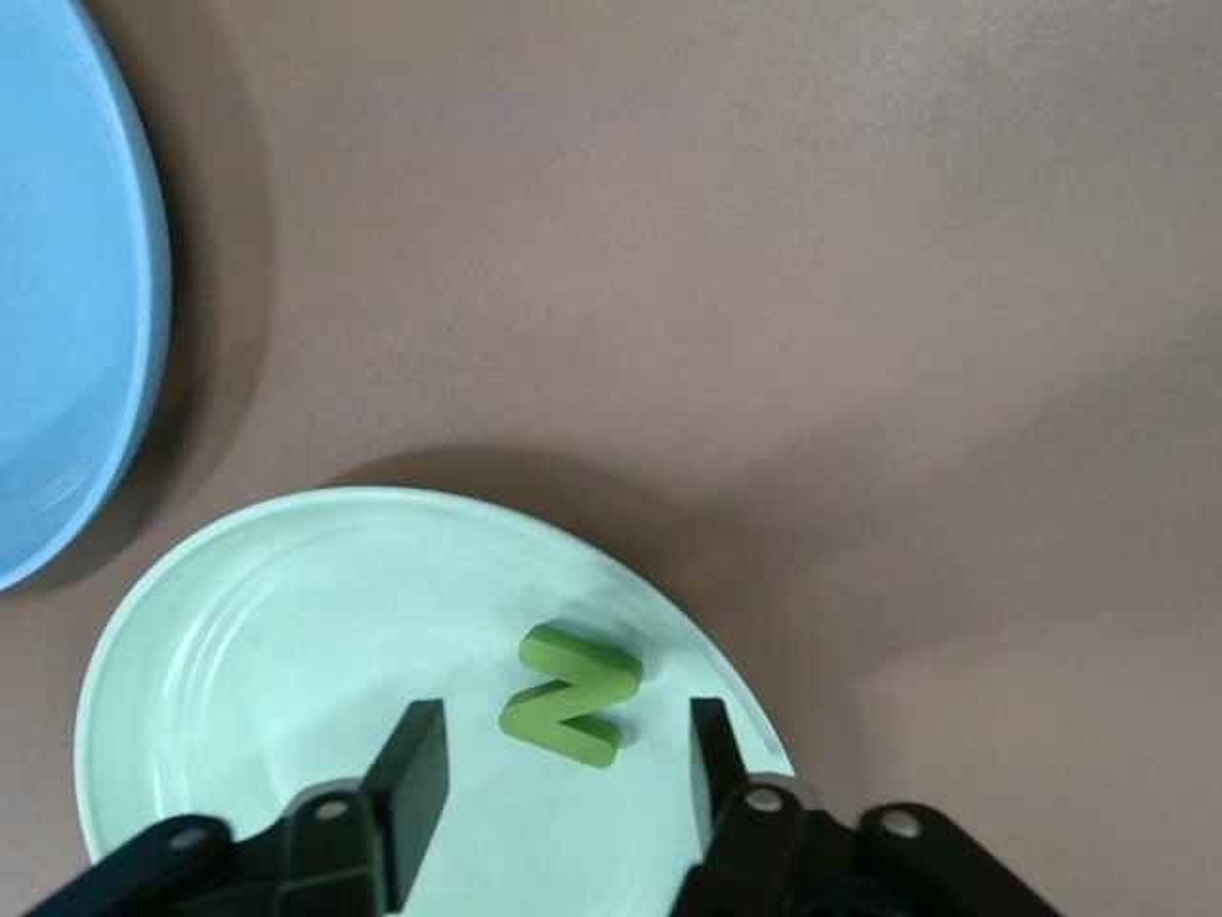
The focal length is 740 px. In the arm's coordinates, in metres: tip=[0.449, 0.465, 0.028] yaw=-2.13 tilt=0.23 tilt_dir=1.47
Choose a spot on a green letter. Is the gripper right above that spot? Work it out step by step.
Green letter: at (569, 694)
Where the gripper would land: (591, 676)
Gap right in the image ≈ -0.006 m
Gap up in the image ≈ -0.006 m
Image right, in the arm's axes = (cos(yaw), sin(yaw)) = (cos(-2.13), sin(-2.13)) = (-0.531, -0.848)
Image up, in the arm's axes = (-sin(yaw), cos(yaw)) = (0.848, -0.531)
Move = gap right · image right + gap up · image up = -0.006 · (-0.531, -0.848) + (-0.006) · (0.848, -0.531) = (-0.002, 0.008) m
Goal = tip + move = (0.449, 0.465) + (-0.002, 0.008) = (0.447, 0.473) m
Distance to move = √((-0.002)² + 0.008²) = 0.008 m
Lined up (within 0.02 m)? 0.008 < 0.02, so yes
